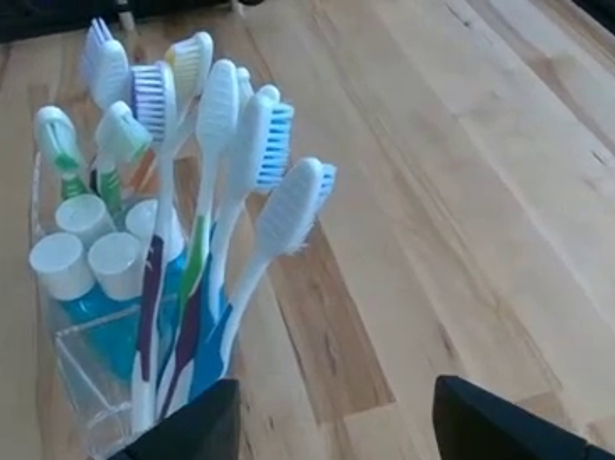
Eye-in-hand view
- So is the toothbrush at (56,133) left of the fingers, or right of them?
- Left.
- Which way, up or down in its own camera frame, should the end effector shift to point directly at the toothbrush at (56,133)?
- Up.
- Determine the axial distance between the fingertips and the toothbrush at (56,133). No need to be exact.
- 0.09m.
